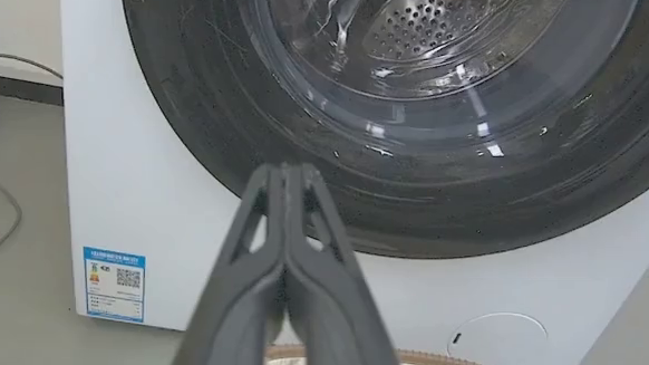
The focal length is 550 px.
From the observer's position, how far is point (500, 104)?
524 mm

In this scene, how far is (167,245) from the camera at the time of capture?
22.81 inches

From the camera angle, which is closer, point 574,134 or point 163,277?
point 574,134

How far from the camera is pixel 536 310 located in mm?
631

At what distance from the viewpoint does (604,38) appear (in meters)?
0.47

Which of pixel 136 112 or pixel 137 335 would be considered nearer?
pixel 136 112

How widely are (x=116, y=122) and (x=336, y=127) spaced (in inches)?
8.05

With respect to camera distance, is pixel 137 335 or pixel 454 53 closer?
pixel 454 53

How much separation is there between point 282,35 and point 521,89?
229 mm

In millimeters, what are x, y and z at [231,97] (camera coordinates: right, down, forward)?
(-80, -71, 458)

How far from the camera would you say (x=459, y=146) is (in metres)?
0.52

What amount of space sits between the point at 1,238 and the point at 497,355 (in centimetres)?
67.9

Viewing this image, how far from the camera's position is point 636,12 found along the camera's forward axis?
1.464 ft

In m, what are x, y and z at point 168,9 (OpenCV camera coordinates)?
(-0.120, -0.132, 0.407)

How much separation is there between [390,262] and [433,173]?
123 mm

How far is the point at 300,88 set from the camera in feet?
1.65

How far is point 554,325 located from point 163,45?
0.53m

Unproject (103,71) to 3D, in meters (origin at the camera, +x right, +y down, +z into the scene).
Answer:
(-0.195, -0.096, 0.467)

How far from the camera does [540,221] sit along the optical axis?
0.51 m

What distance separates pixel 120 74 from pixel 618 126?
427 mm

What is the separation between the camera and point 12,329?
64.5 centimetres
